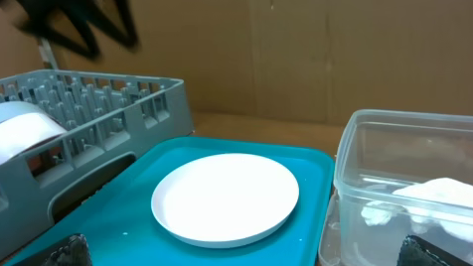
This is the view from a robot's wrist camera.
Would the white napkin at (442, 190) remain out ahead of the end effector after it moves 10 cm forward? yes
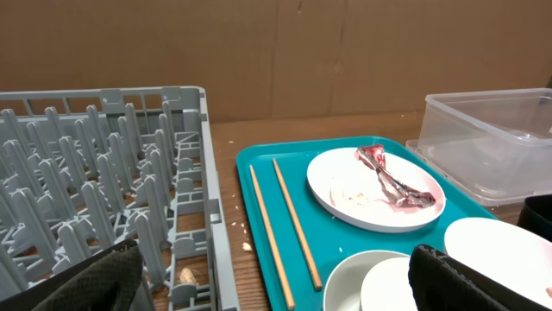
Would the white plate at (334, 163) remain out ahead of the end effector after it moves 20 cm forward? yes
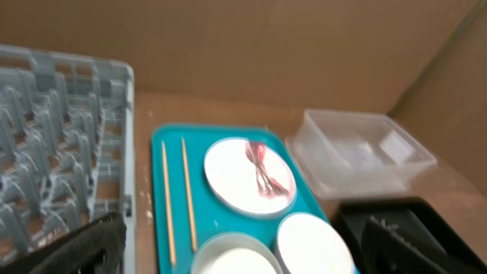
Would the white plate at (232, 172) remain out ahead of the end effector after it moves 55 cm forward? no
